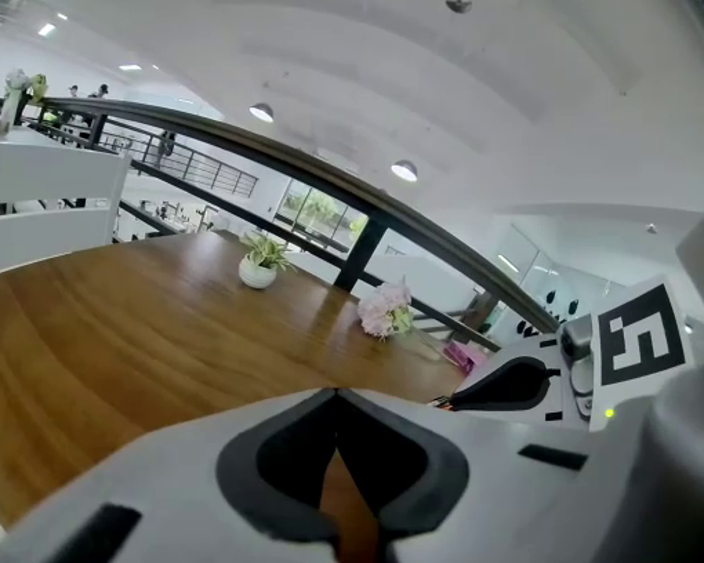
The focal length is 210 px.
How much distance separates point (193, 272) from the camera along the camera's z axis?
25.9 cm

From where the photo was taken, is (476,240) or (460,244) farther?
(476,240)

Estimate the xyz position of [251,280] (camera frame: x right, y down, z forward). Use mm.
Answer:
(-155, -1, 301)

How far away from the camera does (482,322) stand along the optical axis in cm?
222.0

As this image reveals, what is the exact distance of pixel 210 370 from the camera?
0.486 feet

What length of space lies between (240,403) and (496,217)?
3924mm

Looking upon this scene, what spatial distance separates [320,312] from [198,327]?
217 mm

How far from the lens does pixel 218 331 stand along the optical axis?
7.60 inches

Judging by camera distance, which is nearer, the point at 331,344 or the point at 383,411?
the point at 383,411

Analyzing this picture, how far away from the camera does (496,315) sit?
3344 millimetres

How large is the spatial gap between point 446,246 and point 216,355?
24.22 inches

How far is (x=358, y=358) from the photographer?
0.30 meters

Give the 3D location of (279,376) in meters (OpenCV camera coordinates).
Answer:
(-0.072, 0.096, 0.190)

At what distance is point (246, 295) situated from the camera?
11.29 inches

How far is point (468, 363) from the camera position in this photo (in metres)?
0.48

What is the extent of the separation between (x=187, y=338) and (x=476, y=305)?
103.52 inches

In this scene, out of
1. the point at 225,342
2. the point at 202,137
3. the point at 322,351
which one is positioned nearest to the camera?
the point at 225,342

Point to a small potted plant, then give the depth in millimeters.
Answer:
(260, 265), 303 millimeters
